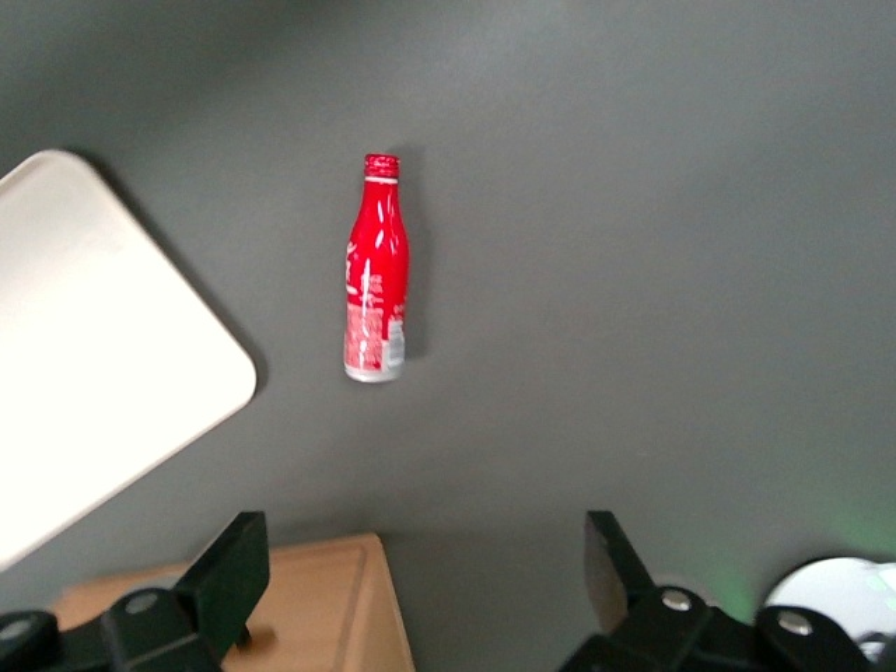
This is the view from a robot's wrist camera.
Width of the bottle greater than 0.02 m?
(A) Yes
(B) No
(A)
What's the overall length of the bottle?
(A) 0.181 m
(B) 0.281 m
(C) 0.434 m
(A)
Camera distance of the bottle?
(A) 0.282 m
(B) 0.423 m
(B)
